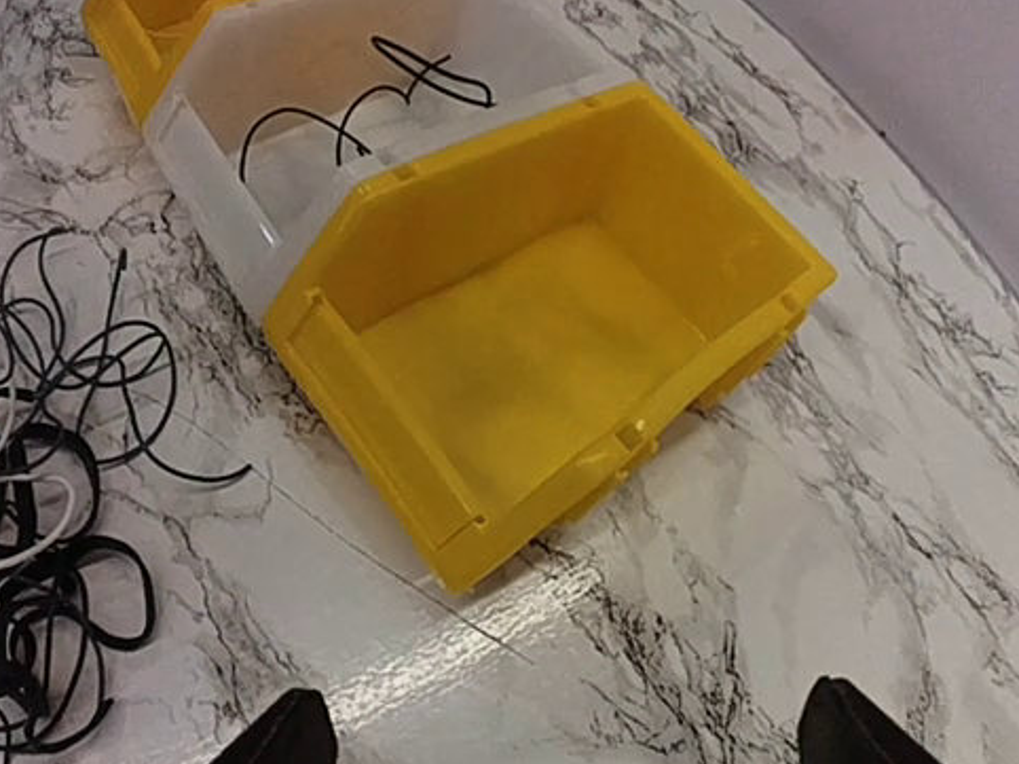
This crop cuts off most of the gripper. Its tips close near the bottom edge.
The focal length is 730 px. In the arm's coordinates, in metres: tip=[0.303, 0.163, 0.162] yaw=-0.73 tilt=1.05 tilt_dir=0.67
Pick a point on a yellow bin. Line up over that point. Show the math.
Yellow bin: at (512, 303)
Where the gripper would land: (438, 754)
Error right in the image ≈ 0.020 m
Error up in the image ≈ 0.182 m
Image right, in the arm's axes = (cos(yaw), sin(yaw)) = (cos(-0.73), sin(-0.73)) = (0.745, -0.667)
Image up, in the arm's axes = (-sin(yaw), cos(yaw)) = (0.667, 0.745)
Move = error right × image right + error up × image up = 0.020 × (0.745, -0.667) + 0.182 × (0.667, 0.745) = (0.136, 0.122) m
New position = tip + move = (0.303, 0.163) + (0.136, 0.122) = (0.439, 0.285) m
Distance to move = √(0.136² + 0.122²) = 0.183 m
Lined up before moving (within 0.02 m)? 0.183 ≥ 0.02, so no
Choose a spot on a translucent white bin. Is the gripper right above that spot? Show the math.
Translucent white bin: at (292, 47)
Where the gripper would land: (438, 754)
Error right in the image ≈ -0.097 m
Error up in the image ≈ 0.269 m
Image right, in the arm's axes = (cos(yaw), sin(yaw)) = (cos(-0.73), sin(-0.73)) = (0.745, -0.667)
Image up, in the arm's axes = (-sin(yaw), cos(yaw)) = (0.667, 0.745)
Move = error right × image right + error up × image up = -0.097 × (0.745, -0.667) + 0.269 × (0.667, 0.745) = (0.107, 0.265) m
New position = tip + move = (0.303, 0.163) + (0.107, 0.265) = (0.410, 0.428) m
Distance to move = √(0.107² + 0.265²) = 0.286 m
Lined up (within 0.02 m)? 0.286 ≥ 0.02, so no
